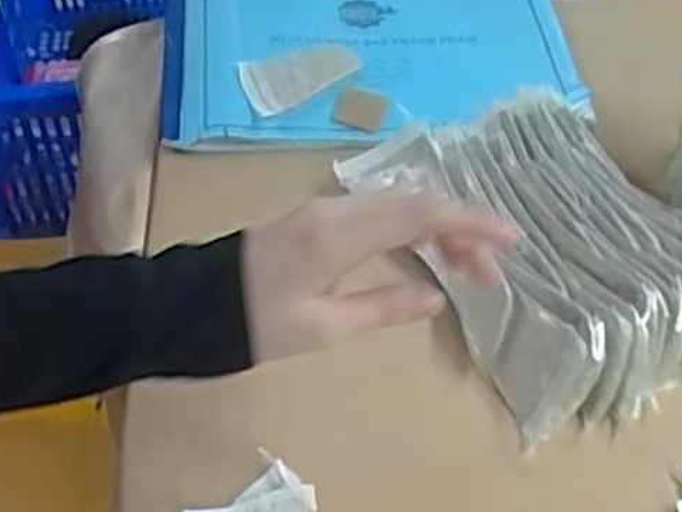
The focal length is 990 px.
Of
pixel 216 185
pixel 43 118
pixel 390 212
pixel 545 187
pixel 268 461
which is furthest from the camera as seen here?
pixel 43 118

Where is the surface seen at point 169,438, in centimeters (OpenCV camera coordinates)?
(-9.1, 9.7, 51.8)

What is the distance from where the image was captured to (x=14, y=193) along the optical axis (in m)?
0.923

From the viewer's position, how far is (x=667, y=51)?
724mm

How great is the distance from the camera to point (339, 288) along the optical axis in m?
0.422

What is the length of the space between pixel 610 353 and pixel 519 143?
0.504ft

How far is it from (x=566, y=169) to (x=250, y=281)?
0.851 feet

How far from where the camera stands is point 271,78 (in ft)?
2.197

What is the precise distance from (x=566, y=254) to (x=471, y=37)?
21.8cm

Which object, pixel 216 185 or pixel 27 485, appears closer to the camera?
pixel 216 185

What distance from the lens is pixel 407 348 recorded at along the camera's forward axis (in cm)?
54.8

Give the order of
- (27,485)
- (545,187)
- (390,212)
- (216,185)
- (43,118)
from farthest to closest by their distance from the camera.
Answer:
(27,485), (43,118), (216,185), (545,187), (390,212)

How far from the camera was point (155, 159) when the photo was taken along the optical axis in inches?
24.40

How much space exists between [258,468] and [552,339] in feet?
0.544

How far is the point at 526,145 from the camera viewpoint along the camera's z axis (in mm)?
610

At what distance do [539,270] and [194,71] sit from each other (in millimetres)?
297

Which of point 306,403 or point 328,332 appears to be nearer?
point 328,332

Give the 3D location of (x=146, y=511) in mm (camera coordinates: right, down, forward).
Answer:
(-97, 127, 483)

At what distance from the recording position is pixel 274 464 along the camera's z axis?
50.3 centimetres

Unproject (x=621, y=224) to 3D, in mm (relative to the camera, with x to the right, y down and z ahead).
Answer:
(158, -18, 577)

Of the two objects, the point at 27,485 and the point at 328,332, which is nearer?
the point at 328,332

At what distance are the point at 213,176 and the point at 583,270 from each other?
0.816 ft

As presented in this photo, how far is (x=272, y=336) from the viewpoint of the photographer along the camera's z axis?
1.366 ft
